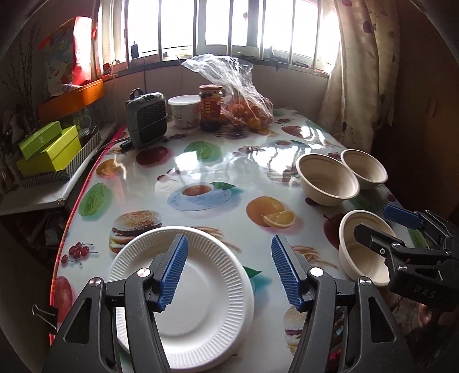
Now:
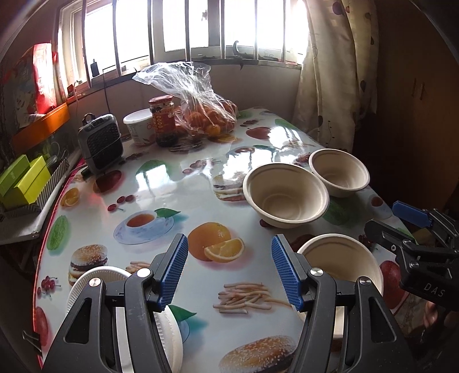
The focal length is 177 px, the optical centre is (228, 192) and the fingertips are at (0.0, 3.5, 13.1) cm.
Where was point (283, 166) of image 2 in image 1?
[322, 158]
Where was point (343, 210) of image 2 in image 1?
[366, 200]
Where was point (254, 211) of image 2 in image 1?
[301, 190]
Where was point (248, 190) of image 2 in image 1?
[301, 171]
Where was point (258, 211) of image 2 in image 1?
[309, 189]
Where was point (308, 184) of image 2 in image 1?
[342, 174]
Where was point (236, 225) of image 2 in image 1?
[287, 200]
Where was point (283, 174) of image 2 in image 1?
[323, 164]
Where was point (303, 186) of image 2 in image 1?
[338, 175]
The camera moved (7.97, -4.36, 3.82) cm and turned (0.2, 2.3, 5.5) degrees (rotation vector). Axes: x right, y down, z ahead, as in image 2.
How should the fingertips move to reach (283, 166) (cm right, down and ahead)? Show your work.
Same point in image 1: (322, 158)
Lens distortion: too large to triangulate
Estimated depth ≈ 29.1 cm
Right of the camera ≈ 9.4 cm
Down from the camera ≈ -4.4 cm
From the fingertips = (right, down, depth) − fingertips = (9.4, -4.4, 29.1) − (0.0, 3.5, 13.1) = (9.4, -7.9, 16.0) cm
Between the fingers? no
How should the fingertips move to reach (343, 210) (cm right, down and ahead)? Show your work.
Same point in image 1: (366, 200)
Lens distortion: too large to triangulate
Estimated depth ≈ 27.3 cm
Right of the camera ≈ 21.0 cm
Down from the camera ≈ 3.3 cm
From the fingertips = (right, down, depth) − fingertips = (21.0, 3.3, 27.3) − (0.0, 3.5, 13.1) = (21.0, -0.2, 14.2) cm
Between the fingers? no
